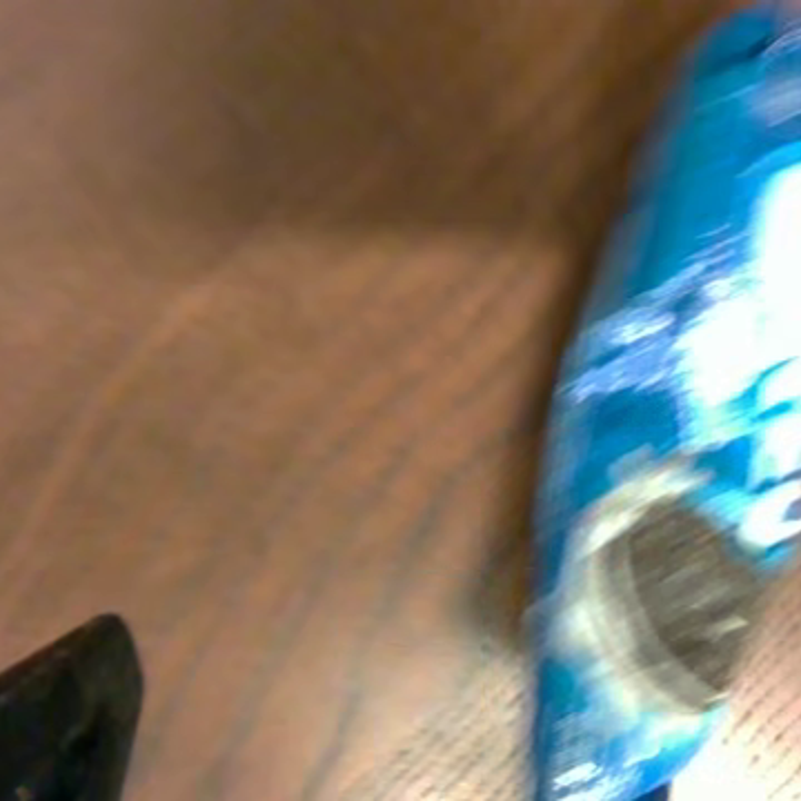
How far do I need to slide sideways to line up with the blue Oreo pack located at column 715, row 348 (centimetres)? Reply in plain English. I'd say 5.0 cm to the right.
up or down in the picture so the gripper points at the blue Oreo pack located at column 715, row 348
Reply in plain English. Go up to aim at the blue Oreo pack located at column 715, row 348.
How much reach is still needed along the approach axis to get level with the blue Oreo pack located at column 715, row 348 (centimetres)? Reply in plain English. About 6.9 cm.
